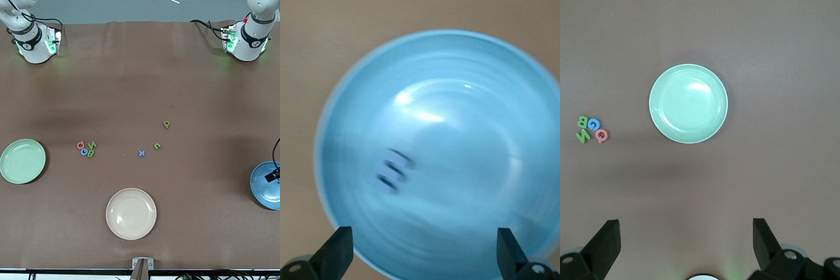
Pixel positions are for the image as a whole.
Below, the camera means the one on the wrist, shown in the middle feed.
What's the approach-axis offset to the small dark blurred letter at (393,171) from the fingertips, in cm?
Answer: About 4.3 centimetres along the axis.
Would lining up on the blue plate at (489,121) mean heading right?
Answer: yes
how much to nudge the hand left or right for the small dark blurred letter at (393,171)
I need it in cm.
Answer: I'd say 2.8 centimetres left.
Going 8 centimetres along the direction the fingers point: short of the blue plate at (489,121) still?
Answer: no
